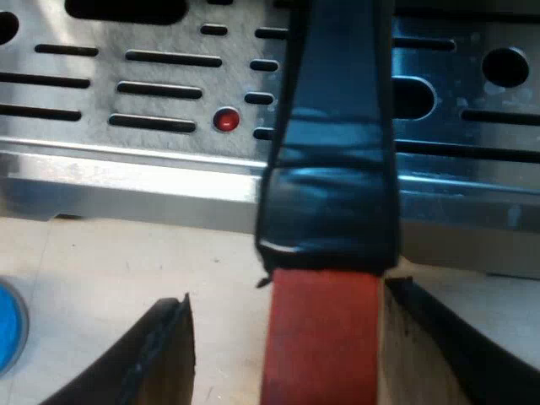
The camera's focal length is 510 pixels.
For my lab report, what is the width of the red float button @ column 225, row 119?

11 millimetres or so.

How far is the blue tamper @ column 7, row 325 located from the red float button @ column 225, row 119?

Straight line: 138 millimetres.

